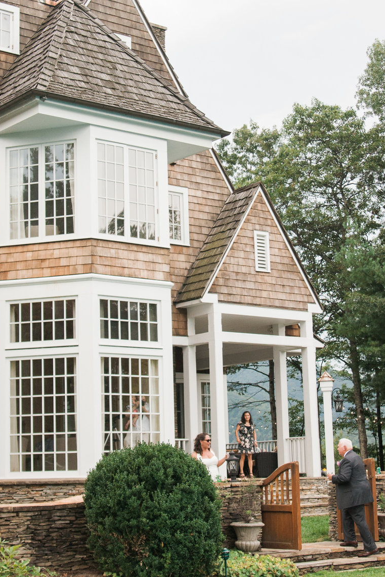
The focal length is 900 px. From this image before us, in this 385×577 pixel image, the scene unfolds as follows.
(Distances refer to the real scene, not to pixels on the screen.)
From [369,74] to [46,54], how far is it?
24.6 m

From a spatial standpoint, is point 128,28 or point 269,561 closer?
point 269,561

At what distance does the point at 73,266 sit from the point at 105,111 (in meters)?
2.92

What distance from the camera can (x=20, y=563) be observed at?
33.9 feet

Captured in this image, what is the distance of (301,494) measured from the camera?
18542 mm

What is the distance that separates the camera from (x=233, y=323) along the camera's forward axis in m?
20.6

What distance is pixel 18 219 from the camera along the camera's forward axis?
16468 millimetres

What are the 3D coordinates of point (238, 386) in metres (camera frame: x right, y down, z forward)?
(2.11, 4.51, 42.02)

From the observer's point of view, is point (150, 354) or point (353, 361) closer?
point (150, 354)

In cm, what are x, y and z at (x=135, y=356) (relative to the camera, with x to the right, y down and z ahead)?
(-103, 121, 1622)

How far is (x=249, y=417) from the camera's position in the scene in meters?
17.8

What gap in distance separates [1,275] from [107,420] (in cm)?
324

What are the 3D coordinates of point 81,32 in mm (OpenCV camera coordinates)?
(-2212, -5085, 17635)

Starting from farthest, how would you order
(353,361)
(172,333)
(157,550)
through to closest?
(353,361) > (172,333) > (157,550)

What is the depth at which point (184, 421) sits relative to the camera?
1989cm

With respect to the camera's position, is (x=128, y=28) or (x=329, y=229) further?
(x=329, y=229)

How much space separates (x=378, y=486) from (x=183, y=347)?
5.42m

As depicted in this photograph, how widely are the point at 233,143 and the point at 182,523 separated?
33.9 m

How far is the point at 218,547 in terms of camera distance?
11596mm

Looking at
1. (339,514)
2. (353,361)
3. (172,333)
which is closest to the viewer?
(339,514)

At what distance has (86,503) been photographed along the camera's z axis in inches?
462

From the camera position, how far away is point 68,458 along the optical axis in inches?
612

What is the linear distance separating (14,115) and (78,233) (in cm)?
246
